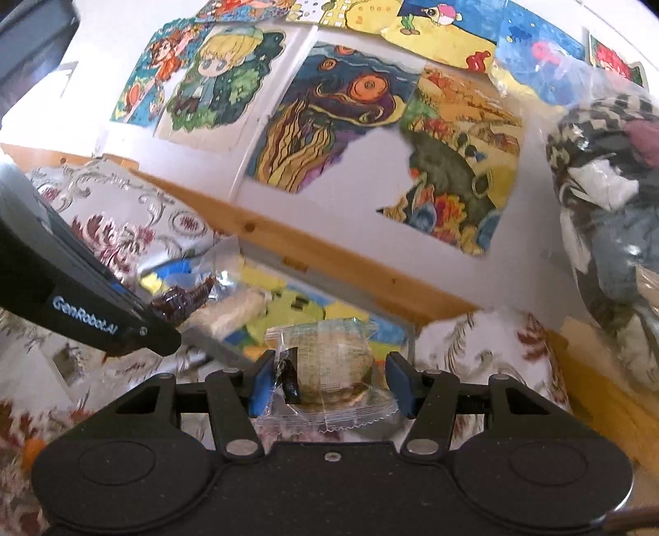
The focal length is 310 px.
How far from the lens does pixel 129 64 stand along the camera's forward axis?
2.009 feet

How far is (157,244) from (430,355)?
0.421m

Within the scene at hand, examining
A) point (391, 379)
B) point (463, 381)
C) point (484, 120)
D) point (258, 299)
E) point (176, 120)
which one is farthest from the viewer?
point (176, 120)

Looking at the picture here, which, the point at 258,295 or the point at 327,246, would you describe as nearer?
the point at 258,295

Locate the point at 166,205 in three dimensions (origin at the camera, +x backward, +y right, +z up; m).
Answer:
(-0.458, -0.284, 0.136)

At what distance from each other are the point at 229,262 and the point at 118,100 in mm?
702

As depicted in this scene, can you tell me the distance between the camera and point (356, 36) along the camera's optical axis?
1.731 feet

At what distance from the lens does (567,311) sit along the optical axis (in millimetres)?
539

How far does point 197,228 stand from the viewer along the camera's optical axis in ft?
1.601

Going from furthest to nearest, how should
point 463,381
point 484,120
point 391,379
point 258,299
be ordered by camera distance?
point 484,120 > point 258,299 > point 463,381 > point 391,379

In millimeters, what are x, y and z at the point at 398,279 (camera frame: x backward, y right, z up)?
(-524, 113, 10)

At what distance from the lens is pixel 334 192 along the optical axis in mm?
588

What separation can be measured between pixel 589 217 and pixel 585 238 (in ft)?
0.118

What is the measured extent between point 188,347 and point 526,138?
2.357 feet

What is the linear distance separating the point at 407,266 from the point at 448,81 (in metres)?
0.412

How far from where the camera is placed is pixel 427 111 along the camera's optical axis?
1.754 feet

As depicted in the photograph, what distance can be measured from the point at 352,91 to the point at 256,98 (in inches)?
8.29

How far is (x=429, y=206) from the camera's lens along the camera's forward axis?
0.566 metres

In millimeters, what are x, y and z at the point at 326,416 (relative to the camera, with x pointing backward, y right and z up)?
(-113, -3, -51)

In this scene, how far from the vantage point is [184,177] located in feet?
2.057

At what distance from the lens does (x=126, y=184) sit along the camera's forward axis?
42.6 centimetres

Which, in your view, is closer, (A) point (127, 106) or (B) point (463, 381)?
(B) point (463, 381)

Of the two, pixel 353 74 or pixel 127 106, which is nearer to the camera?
pixel 353 74
